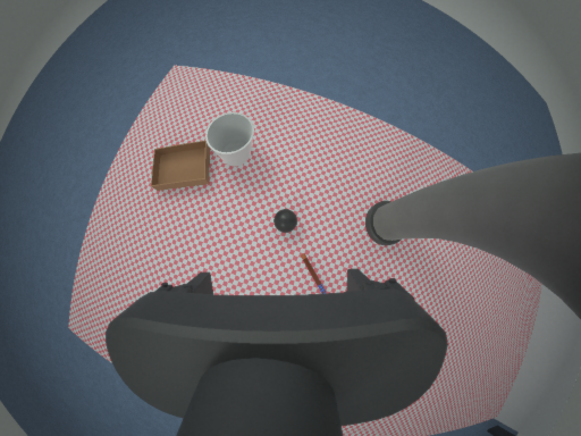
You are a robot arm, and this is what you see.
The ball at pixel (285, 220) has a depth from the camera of 382 millimeters.
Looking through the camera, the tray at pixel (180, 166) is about 425 millimeters away.
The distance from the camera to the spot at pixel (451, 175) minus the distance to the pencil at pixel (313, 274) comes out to 74 millimeters.
